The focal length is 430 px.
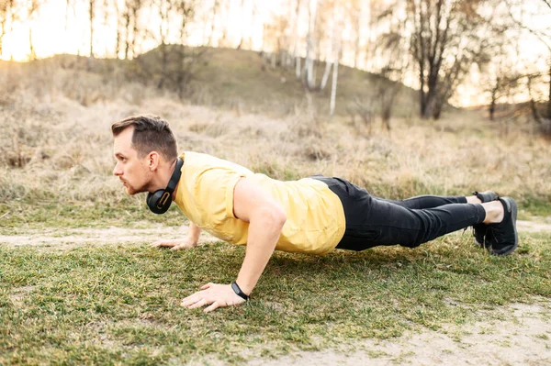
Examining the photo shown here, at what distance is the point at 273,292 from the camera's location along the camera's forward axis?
2639 mm

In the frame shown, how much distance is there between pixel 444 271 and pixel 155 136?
234 cm

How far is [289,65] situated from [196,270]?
40.4 metres

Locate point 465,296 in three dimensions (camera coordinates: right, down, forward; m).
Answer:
(1.23, 0.74, 2.80)

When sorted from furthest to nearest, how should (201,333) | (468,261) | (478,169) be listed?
(478,169) > (468,261) > (201,333)

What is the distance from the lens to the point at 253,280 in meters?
2.39

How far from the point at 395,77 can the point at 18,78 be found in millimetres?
23855

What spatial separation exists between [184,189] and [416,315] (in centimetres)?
152

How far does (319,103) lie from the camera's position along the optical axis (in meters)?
31.0

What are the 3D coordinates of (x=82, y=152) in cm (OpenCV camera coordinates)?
(-302, -47, 673)

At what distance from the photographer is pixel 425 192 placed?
6.47 metres

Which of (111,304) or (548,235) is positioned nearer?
(111,304)

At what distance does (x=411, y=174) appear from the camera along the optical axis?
258 inches

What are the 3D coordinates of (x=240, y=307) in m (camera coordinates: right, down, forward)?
(-0.19, 0.69, 2.37)

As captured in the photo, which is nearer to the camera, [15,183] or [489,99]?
[15,183]

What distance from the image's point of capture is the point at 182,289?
262 cm

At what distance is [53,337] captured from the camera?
1.94 m

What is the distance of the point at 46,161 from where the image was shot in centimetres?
628

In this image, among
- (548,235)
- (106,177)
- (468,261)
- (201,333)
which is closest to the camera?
(201,333)

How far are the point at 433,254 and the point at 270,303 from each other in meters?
1.81

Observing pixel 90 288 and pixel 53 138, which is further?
pixel 53 138

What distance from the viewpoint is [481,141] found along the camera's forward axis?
14656 millimetres

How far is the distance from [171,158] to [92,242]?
5.27 feet
